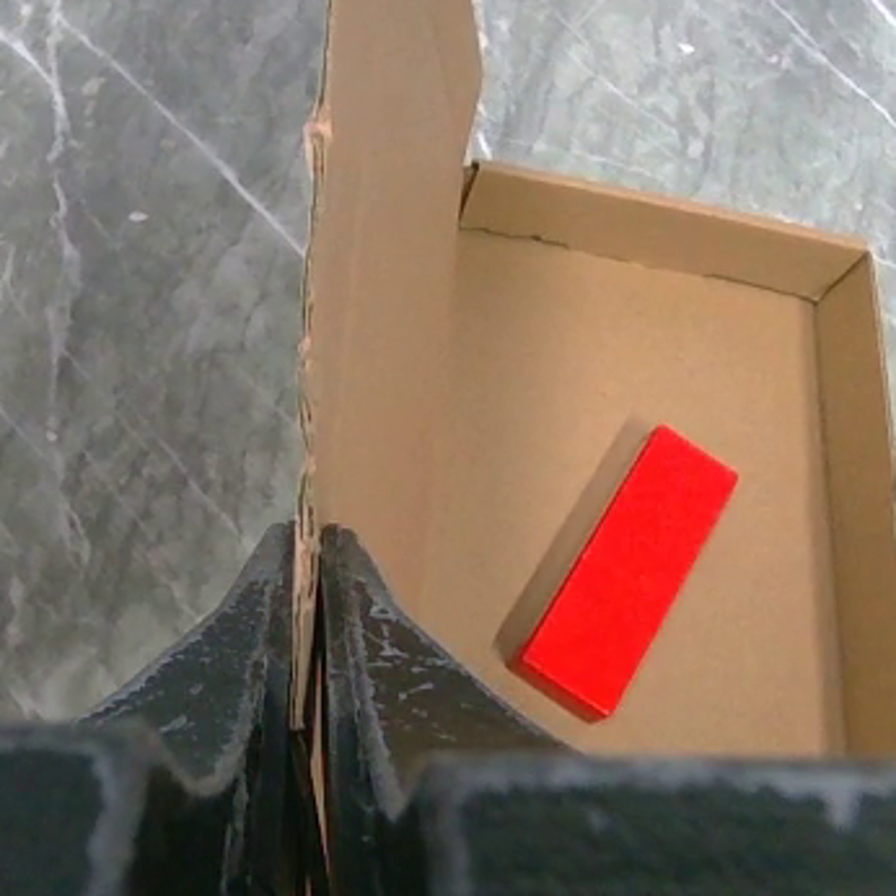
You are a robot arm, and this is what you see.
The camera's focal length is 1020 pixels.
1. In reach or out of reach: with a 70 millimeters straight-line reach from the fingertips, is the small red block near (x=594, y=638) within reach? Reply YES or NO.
NO.
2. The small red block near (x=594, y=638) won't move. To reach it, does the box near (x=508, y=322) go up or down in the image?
Down.
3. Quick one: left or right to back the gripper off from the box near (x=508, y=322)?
Left.
